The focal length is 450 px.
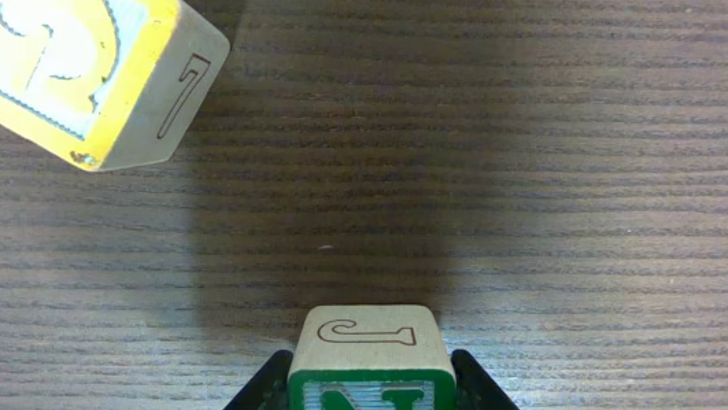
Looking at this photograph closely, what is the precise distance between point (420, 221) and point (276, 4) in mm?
56

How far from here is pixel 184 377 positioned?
0.107 metres

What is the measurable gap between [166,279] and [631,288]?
0.368 ft

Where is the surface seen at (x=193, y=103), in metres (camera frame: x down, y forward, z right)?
(-0.021, 0.092, -0.035)

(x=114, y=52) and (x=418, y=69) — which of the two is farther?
(x=418, y=69)

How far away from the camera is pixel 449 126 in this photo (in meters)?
0.100

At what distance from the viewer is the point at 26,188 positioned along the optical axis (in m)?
0.098

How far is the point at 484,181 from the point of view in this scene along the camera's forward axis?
0.103m

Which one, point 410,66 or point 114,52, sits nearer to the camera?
point 114,52

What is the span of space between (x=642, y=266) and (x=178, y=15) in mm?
113

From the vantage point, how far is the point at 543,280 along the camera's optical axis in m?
0.107

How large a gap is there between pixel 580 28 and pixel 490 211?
0.147 ft

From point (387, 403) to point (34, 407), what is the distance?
0.298 ft

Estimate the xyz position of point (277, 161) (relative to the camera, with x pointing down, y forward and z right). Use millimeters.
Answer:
(-10, 100, -19)

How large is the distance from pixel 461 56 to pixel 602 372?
0.086 metres

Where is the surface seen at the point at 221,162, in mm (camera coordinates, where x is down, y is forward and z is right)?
(-9, 99, -32)

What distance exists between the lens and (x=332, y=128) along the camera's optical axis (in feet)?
0.325

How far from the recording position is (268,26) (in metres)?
0.095

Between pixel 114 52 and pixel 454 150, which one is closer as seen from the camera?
pixel 114 52

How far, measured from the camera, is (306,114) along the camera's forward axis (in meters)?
0.098

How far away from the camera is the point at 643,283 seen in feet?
0.357
